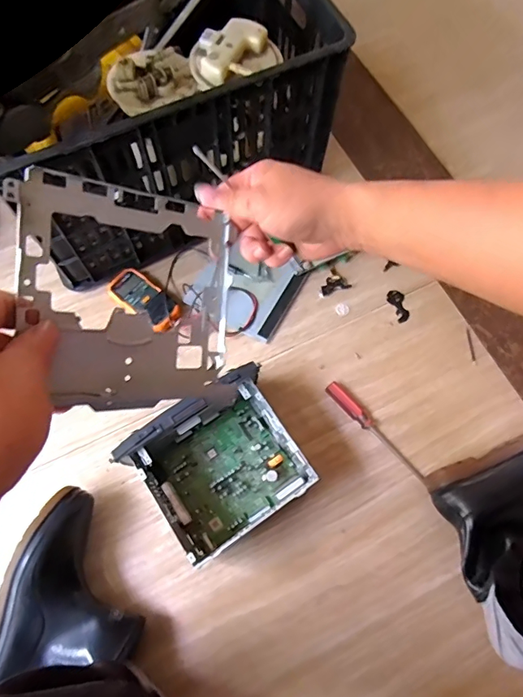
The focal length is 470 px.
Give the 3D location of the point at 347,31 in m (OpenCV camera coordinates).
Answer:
(0.108, -0.399, 0.588)

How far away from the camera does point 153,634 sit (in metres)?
0.597

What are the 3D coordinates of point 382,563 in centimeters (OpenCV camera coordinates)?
(16.4, 29.2, 63.5)

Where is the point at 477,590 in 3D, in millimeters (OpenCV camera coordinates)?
(264, 296, 573)

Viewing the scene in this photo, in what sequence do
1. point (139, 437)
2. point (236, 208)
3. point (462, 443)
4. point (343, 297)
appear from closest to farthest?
1. point (236, 208)
2. point (139, 437)
3. point (462, 443)
4. point (343, 297)

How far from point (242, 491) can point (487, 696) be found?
1.258 feet

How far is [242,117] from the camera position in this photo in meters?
0.635

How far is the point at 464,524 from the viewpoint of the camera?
0.601 metres

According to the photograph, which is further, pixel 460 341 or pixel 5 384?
pixel 460 341

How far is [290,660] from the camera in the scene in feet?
1.930

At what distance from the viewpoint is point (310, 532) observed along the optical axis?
649 millimetres

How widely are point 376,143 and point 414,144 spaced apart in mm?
75

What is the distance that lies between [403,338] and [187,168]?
0.421m

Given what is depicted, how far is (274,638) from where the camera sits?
0.598 meters

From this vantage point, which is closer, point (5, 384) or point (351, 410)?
point (5, 384)

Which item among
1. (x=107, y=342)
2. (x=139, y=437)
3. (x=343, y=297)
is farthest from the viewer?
(x=343, y=297)

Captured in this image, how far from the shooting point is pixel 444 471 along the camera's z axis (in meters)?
0.623

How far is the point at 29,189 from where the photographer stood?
257 millimetres

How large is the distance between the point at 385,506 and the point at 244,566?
211mm

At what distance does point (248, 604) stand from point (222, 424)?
239 mm

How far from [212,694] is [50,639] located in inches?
8.13

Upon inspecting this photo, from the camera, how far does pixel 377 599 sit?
61.8 cm

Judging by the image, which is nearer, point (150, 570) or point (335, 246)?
point (335, 246)
